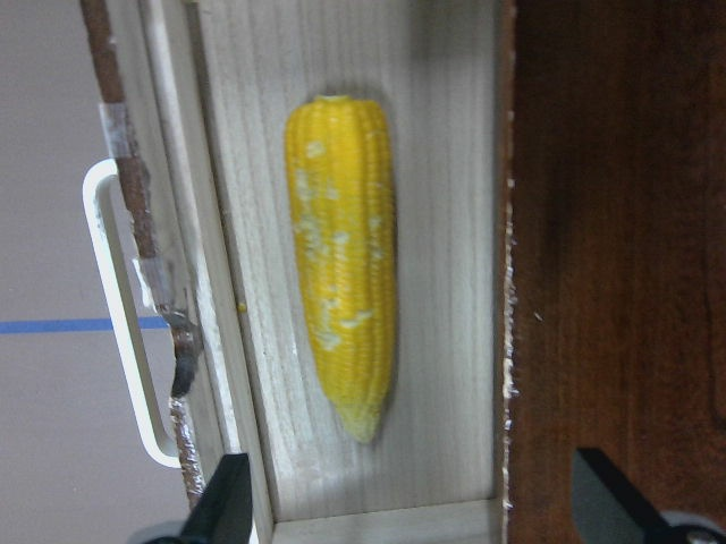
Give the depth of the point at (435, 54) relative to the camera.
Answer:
255 millimeters
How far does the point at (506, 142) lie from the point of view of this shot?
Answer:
193 millimeters
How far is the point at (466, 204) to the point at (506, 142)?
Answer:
84 millimeters
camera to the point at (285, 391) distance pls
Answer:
308 millimeters
